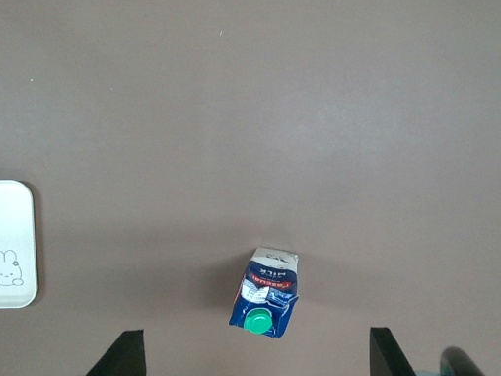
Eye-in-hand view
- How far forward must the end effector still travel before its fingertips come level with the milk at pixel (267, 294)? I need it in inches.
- Around 11.6 inches to go.
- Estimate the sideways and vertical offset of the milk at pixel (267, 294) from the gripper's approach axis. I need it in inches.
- Move 0.2 inches to the left and 3.8 inches down.
